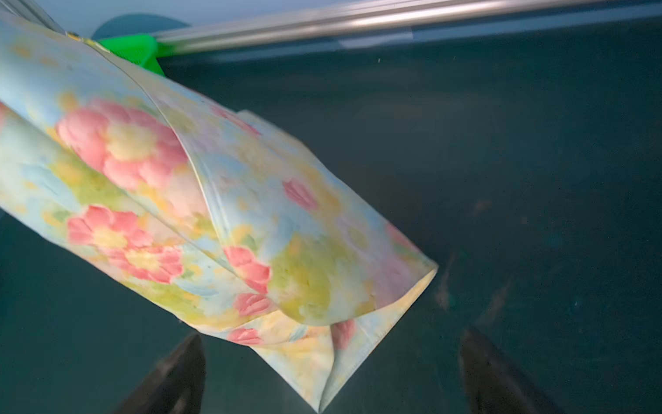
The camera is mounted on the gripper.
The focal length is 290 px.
Q1. Estimate the real-world distance between the spot at pixel x=405, y=384 and the spot at pixel x=606, y=136.
a. 1.276 meters
b. 0.337 meters
c. 0.656 meters
A1. b. 0.337 meters

Q2. Let me know the depth of the spot at pixel x=40, y=156.
a. 0.265 meters
b. 0.064 meters
c. 0.130 meters
A2. c. 0.130 meters

Q3. In this picture, how far from the camera is the spot at pixel x=606, y=136?
a. 0.229 meters
b. 0.338 meters
A3. b. 0.338 meters

Q4. Length of the straight line joining the spot at pixel x=40, y=156 and the spot at pixel x=363, y=394?
a. 0.428 meters
b. 0.291 meters
A4. b. 0.291 meters

Q5. Which one's nearer, the spot at pixel x=11, y=266 or the spot at pixel x=568, y=223?
a. the spot at pixel x=11, y=266
b. the spot at pixel x=568, y=223
A5. b. the spot at pixel x=568, y=223

Q6. Less than 0.11 meters from the camera: is that where the spot at pixel x=405, y=384 is?
a. Yes
b. No
A6. b. No

Q7. Under 0.14 meters from the camera, the spot at pixel x=363, y=394?
a. Yes
b. No
A7. b. No

Q8. What's the range from the camera to the spot at pixel x=585, y=341?
a. 0.264 meters
b. 0.548 meters
c. 0.380 meters
d. 0.789 meters
A8. a. 0.264 meters

